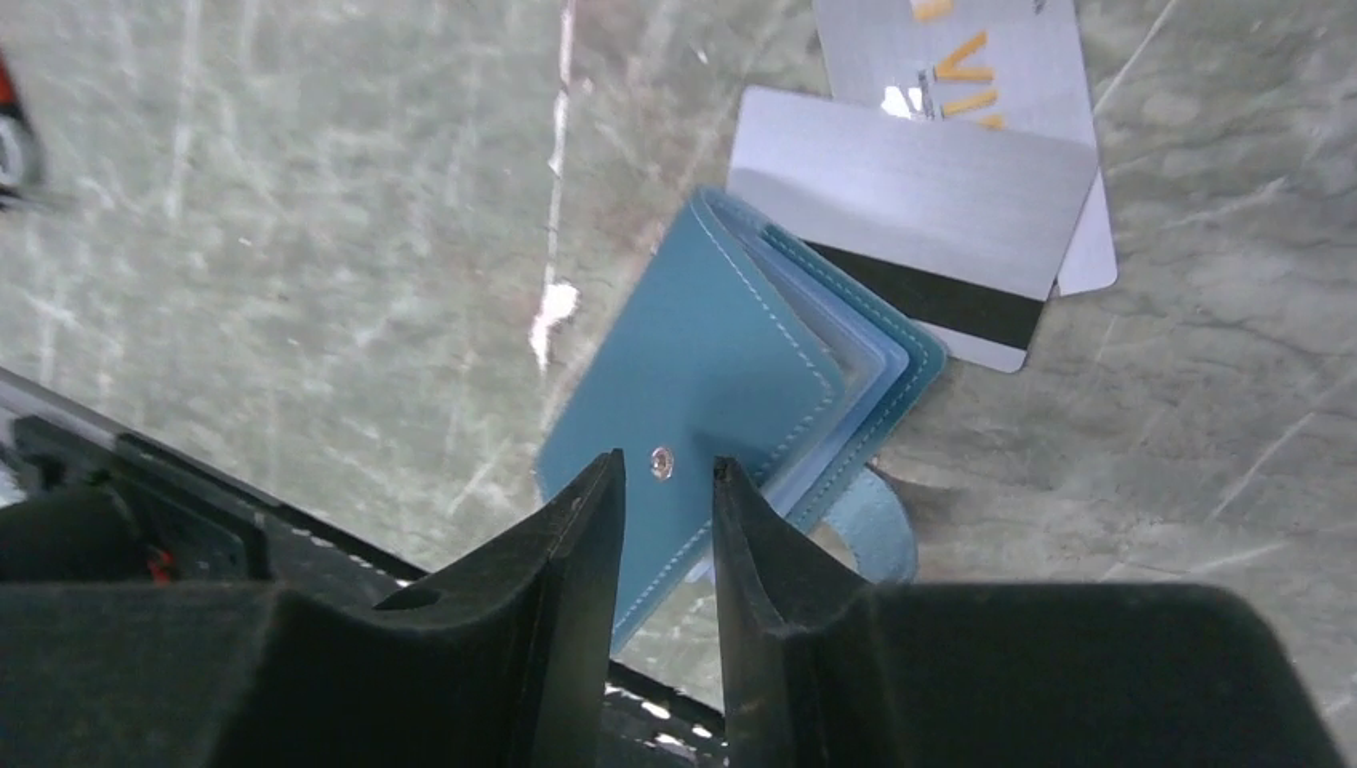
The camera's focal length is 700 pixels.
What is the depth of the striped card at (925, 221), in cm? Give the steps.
Physical size ≈ 8.6 cm
Edge pixels: (732, 159), (1059, 264)
Apparent size = sqrt((1059 - 732)^2 + (264 - 159)^2) = 343 px
Depth = focal length * physical size / apparent size = 700 * 8.6 / 343 = 17.6 cm
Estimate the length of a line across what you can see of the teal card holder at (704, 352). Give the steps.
Physical size ≈ 10.7 cm
Edge pixels: (586, 372), (912, 562)
Apparent size = sqrt((912 - 586)^2 + (562 - 372)^2) = 377 px
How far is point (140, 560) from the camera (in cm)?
35.3
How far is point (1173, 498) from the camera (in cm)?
16.4
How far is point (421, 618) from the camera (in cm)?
6.3
